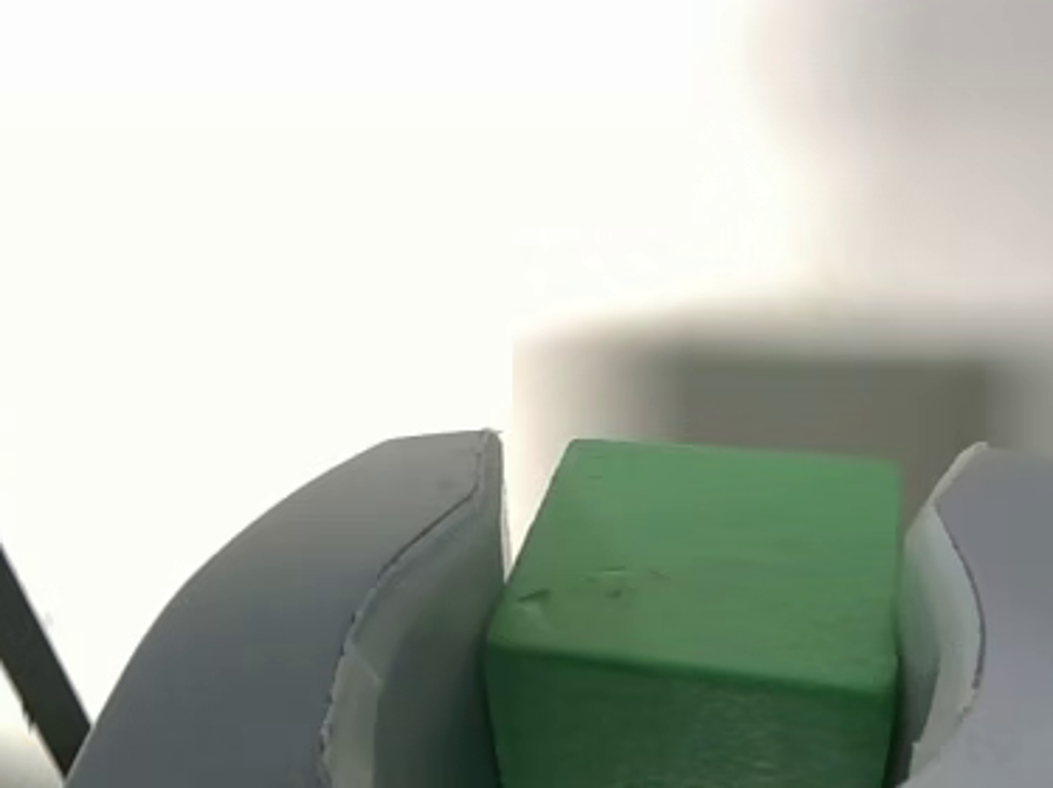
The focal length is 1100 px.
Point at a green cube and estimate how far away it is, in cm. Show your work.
Pixel: (691, 634)
Edge pixels: (488, 657), (896, 667)
Apparent span = sqrt((896 - 488)^2 + (667 - 657)^2) = 408 px
True span ≈ 3.7 cm
Distance from the camera = focal length * true span / apparent span = 1100 * 3.7 / 408 = 10.0 cm
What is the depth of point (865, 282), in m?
0.178
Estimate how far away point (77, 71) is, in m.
0.191
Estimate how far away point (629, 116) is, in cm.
17.2
